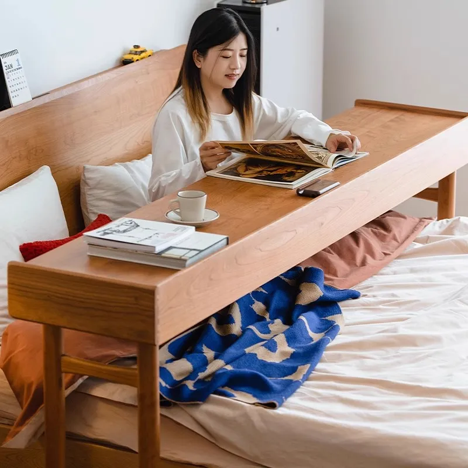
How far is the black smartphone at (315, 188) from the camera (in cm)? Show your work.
Opposite edges: (299, 196), (334, 180)
Real size across the view ≈ 11.0 cm
Size in the image = √((334 - 299)² + (196 - 180)²) = 38 px
Focal length ≈ 1630 px
Distance = focal length · real size / size in the image = 1630 · 11.0 / 38 = 471.8 cm
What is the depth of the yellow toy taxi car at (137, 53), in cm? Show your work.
Opposite edges: (121, 62), (152, 50)
Real size across the view ≈ 12.0 cm
Size in the image = √((152 - 121)² + (62 - 50)²) = 33 px
Distance = focal length · real size / size in the image = 1630 · 12.0 / 33 = 592.7 cm
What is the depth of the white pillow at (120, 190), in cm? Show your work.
Opposite edges: (80, 190), (148, 190)
Real size across the view ≈ 22.3 cm
Size in the image = 148 - 80 = 68 px
Distance = focal length · real size / size in the image = 1630 · 22.3 / 68 = 534.5 cm
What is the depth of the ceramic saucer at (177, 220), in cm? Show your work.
Opposite edges: (165, 216), (219, 216)
Real size across the view ≈ 14.8 cm
Size in the image = 219 - 165 = 54 px
Distance = focal length · real size / size in the image = 1630 · 14.8 / 54 = 446.7 cm
